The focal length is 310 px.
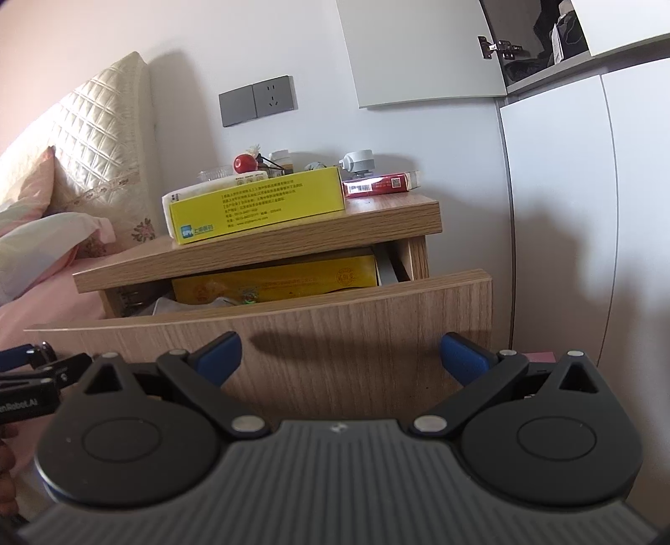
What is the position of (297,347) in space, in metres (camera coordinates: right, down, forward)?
(-0.020, 0.041, 0.139)

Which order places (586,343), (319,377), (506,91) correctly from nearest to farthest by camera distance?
(319,377) → (586,343) → (506,91)

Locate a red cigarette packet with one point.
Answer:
[379, 184]

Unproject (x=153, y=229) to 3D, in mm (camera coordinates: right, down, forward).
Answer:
(-411, -64, 600)

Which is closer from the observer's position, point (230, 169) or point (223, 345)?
point (223, 345)

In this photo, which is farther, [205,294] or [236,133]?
[236,133]

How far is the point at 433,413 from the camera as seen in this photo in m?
0.061

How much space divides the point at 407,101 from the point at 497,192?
292mm

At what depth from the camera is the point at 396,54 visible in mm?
556

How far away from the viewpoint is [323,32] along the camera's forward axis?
0.567 m

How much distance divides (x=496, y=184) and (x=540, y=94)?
0.265m

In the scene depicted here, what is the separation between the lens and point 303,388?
144mm

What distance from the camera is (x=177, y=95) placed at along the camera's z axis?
2.004ft

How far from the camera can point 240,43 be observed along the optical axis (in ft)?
1.892

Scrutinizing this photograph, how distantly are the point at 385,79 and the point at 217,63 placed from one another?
1.289 ft

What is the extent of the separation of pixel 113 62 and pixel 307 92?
1.987 ft

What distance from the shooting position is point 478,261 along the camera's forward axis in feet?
2.292

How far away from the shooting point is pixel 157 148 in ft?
2.097
